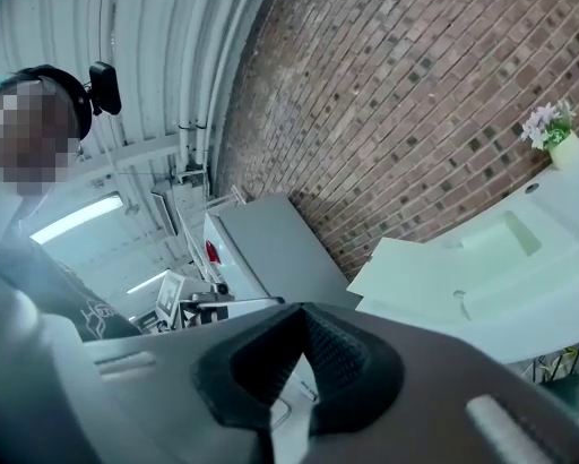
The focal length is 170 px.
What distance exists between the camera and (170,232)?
2.666 m

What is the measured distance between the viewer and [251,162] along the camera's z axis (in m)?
1.428

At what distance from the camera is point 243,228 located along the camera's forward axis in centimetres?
93.4

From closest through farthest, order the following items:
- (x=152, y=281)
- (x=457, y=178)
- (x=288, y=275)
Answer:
1. (x=457, y=178)
2. (x=288, y=275)
3. (x=152, y=281)

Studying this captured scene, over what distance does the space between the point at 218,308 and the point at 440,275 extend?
1.931 ft

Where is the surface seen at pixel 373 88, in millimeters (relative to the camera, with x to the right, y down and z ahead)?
(364, -626, 548)

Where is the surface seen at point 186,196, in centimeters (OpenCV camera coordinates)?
(-143.8, -47.4, 214.3)

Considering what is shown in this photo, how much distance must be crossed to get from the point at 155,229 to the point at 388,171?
3.597 metres

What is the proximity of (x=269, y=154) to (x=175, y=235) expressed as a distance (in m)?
2.523

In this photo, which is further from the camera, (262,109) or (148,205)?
(148,205)

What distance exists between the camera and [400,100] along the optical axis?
49.9 cm

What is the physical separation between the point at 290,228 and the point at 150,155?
67.53 inches

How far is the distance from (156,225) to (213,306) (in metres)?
3.423

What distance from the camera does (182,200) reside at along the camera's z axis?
2177 millimetres

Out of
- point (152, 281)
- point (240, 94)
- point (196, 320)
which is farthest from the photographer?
point (152, 281)

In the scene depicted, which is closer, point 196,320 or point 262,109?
point 196,320

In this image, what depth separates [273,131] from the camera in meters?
1.092

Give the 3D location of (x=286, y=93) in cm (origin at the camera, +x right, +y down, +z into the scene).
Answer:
(-2.9, -85.9, 86.9)

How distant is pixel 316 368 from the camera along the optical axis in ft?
0.316

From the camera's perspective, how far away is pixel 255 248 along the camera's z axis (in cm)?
91.2

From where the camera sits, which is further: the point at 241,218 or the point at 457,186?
the point at 241,218

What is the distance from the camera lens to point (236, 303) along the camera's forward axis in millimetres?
191

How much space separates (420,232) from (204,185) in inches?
93.49
